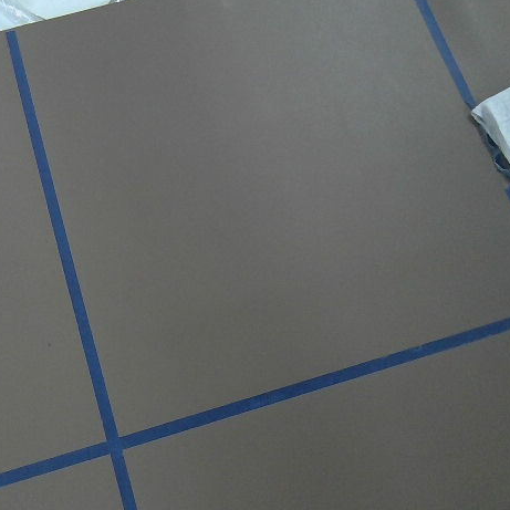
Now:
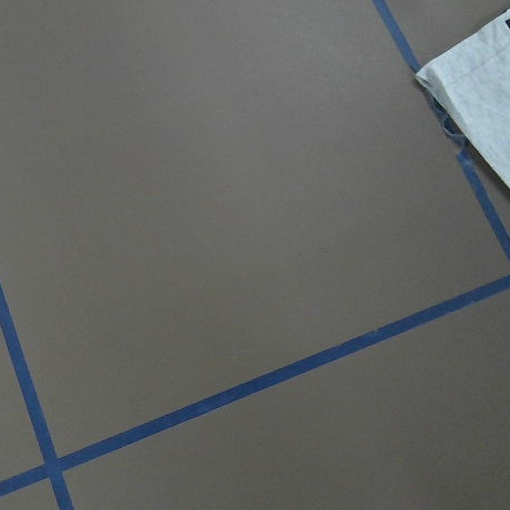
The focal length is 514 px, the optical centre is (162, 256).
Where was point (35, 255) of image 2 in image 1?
[110, 250]
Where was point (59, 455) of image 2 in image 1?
[120, 434]
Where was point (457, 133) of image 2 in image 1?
[508, 168]
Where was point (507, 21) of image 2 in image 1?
out of view
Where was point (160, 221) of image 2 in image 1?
[226, 229]
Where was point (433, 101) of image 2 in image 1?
[486, 137]
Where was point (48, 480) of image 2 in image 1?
[109, 456]
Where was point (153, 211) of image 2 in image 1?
[219, 219]
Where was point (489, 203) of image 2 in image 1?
out of view
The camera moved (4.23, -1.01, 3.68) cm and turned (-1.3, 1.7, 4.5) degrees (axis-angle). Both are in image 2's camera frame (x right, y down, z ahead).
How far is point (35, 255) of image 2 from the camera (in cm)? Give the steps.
Same point in image 1: (110, 250)
Lens distortion: small
With the camera's turn undone = (110, 250) rotated by (1.3, -1.7, -4.5) degrees = (94, 243)
Shift in x = 94 − 35 = 59 px
Pixels from centre = 94 − 162 = -68 px
Depth = (focal length × move right − pixels from centre × move ahead) ÷ shift = (514 × 4.23 − (-68) × 3.68) ÷ 59 = (2174.22 − (-250.24)) ÷ 59 = 2424.46 ÷ 59 = 41.1 cm
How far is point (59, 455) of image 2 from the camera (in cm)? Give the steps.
Same point in image 1: (120, 434)
Lens distortion: small
With the camera's turn undone = (120, 434) rotated by (1.3, -1.7, -4.5) degrees = (119, 425)
Shift in x = 119 − 59 = 60 px
Pixels from centre = 119 − 162 = -43 px
Depth = (focal length × move right − pixels from centre × move ahead) ÷ shift = (514 × 4.23 − (-43) × 3.68) ÷ 60 = (2174.22 − (-158.24)) ÷ 60 = 2332.46 ÷ 60 = 38.9 cm
